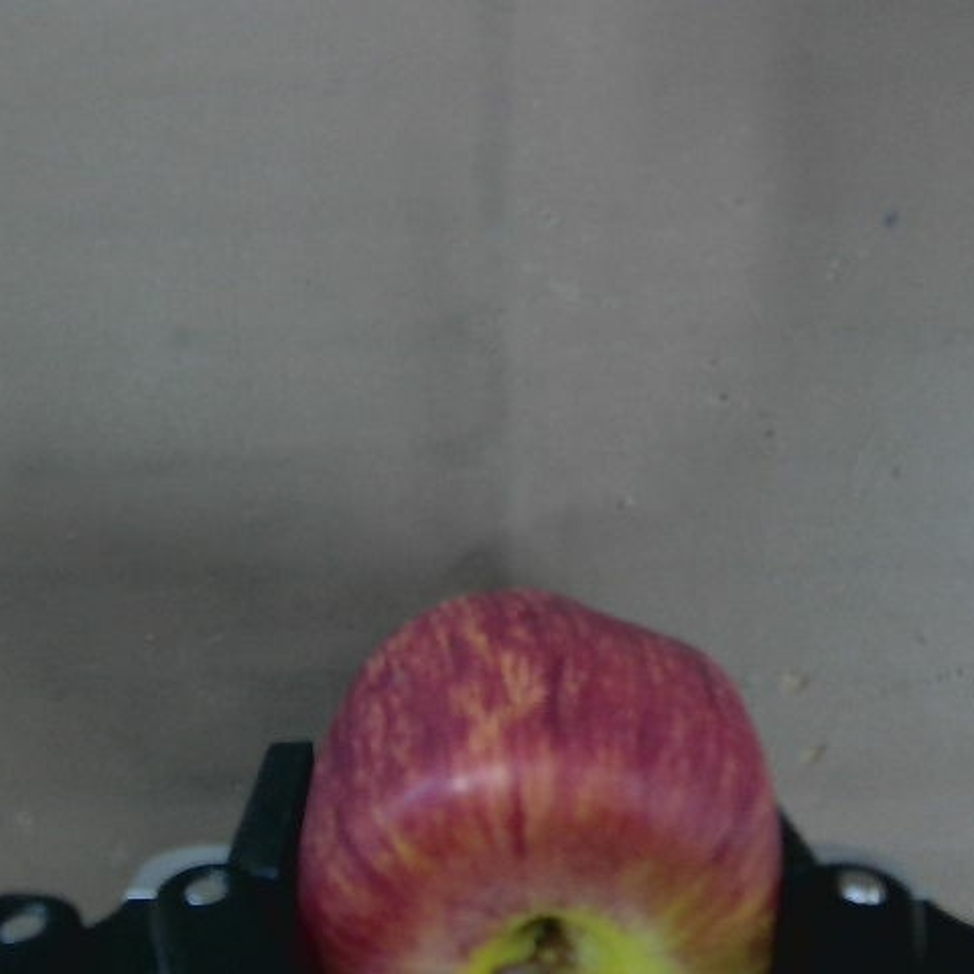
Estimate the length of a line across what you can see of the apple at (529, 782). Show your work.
Actual size ≈ 5.4 cm
Edge pixels: (311, 782), (770, 782)
Apparent size = 770 - 311 = 459 px
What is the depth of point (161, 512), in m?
0.147
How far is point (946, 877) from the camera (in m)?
0.161
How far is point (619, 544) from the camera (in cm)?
14.8
